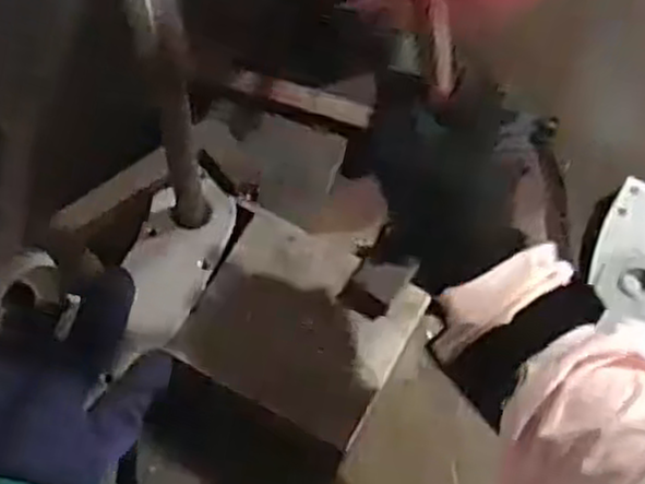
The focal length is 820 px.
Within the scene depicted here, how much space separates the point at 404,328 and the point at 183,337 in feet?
0.455

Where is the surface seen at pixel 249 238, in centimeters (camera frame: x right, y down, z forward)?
(-4.9, 0.0, 53.7)

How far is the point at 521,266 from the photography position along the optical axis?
356 millimetres

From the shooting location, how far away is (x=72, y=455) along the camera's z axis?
44.6cm

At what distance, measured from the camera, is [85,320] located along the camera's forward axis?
499 mm

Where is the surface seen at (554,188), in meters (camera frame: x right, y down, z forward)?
(0.185, -0.039, 0.690)

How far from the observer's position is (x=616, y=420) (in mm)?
326

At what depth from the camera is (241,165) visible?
1.830ft

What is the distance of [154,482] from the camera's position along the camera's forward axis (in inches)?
20.74

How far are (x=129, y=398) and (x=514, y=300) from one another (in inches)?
9.45

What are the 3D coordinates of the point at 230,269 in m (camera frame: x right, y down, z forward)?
(-0.060, 0.019, 0.525)

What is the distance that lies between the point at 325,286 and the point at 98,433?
168mm

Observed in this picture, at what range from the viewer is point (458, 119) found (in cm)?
36.1

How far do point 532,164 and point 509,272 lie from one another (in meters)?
0.331

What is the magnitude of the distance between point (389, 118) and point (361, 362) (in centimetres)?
19.0

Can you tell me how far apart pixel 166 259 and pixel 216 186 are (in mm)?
63

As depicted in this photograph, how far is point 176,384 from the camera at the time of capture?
557 millimetres

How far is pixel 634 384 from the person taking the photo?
338 mm
